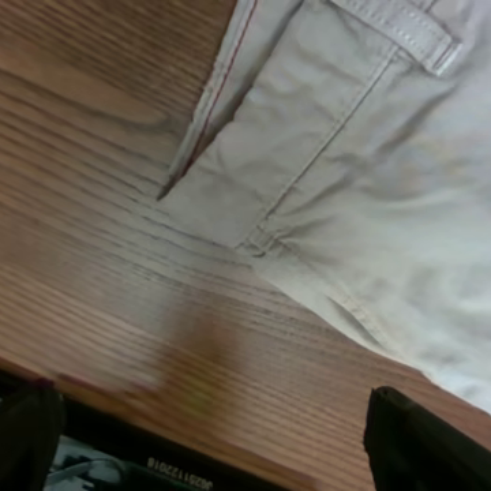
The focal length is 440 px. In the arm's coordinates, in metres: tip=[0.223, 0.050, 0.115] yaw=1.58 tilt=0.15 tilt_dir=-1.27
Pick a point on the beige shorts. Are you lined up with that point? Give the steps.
Beige shorts: at (420, 175)
Where the gripper would land: (251, 190)
Error right in the picture ≈ 0.073 m
Error up in the picture ≈ 0.012 m
Picture right, in the arm's axes = (cos(yaw), sin(yaw)) = (cos(1.58), sin(1.58)) = (-0.009, 1.000)
Picture up, in the arm's axes = (-sin(yaw), cos(yaw)) = (-1.000, -0.009)
Move = error right * picture right + error up * picture up = 0.073 * (-0.009, 1.000) + 0.012 * (-1.000, -0.009) = (-0.013, 0.073) m
Goal = tip + move = (0.223, 0.050) + (-0.013, 0.073) = (0.210, 0.123) m
Distance to move = sqrt((-0.013)^2 + 0.073^2) = 0.074 m
Lined up (within 0.02 m)? 0.074 >= 0.02, so no
